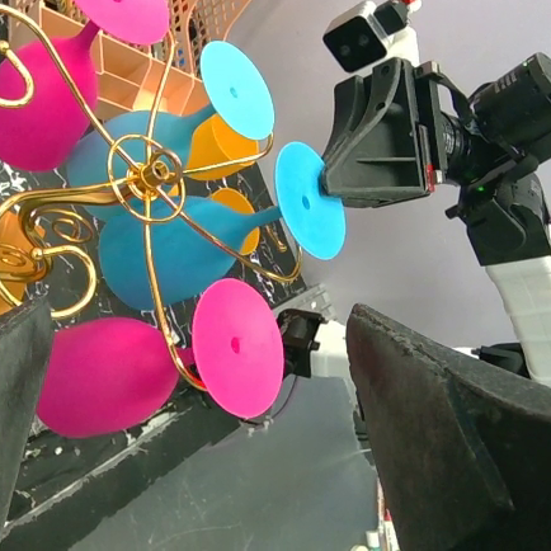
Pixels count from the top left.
Tell me how much farther the gripper must advance to line up with the pink disc @ (235, 331).
A. 38 centimeters B. 20 centimeters C. 11 centimeters D. 6 centimeters
Answer: D
Do you need to move left to be aligned with the pink disc @ (235, 331)?
A. Yes B. No
Answer: B
